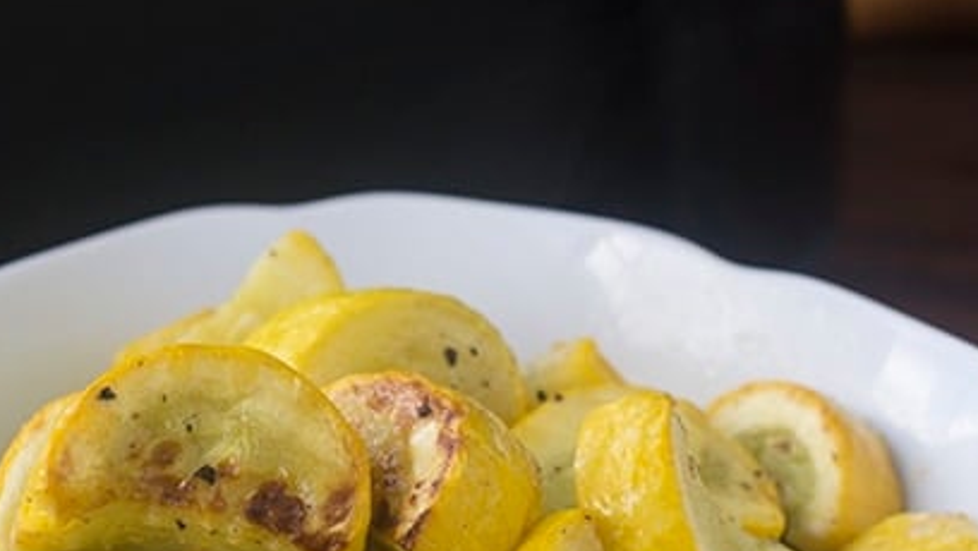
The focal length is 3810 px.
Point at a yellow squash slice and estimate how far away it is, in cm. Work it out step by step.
Position in the image: (204, 470)
Edges: (41, 453), (367, 485)
Apparent span = sqrt((367 - 41)**2 + (485 - 453)**2) = 328 px
Actual span ~ 4.2 cm
Distance = focal length * actual span / apparent span = 3810 * 4.2 / 328 = 48.8 cm
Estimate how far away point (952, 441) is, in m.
0.553
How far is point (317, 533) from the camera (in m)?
0.485
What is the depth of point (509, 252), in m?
0.611
